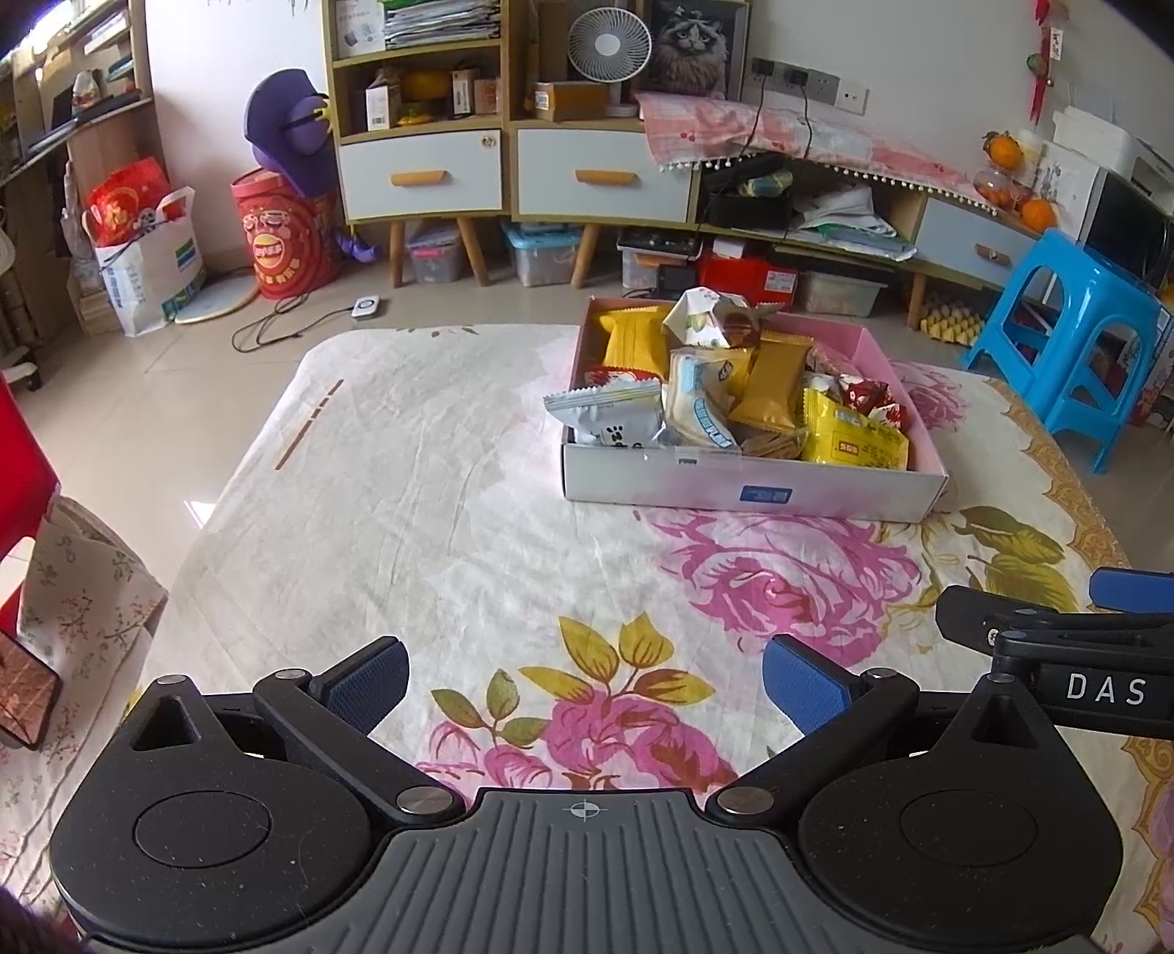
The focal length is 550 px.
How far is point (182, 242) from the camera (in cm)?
111.7
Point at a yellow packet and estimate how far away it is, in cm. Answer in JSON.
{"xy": [855, 441], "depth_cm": 32.3}
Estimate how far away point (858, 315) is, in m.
1.229
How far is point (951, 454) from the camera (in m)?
0.396
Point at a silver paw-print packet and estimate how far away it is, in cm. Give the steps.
Position in the image: (610, 419)
Edge pixels: (561, 423), (662, 411)
Apparent span = √((662 − 561)² + (423 − 411)²) = 102 px
Actual span ≈ 5.6 cm
Distance = focal length × actual span ÷ apparent span = 550 × 5.6 ÷ 102 = 30.2 cm
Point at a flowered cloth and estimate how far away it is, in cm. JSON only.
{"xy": [412, 500], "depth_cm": 34.6}
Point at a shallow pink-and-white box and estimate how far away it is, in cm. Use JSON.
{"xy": [749, 490], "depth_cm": 32.5}
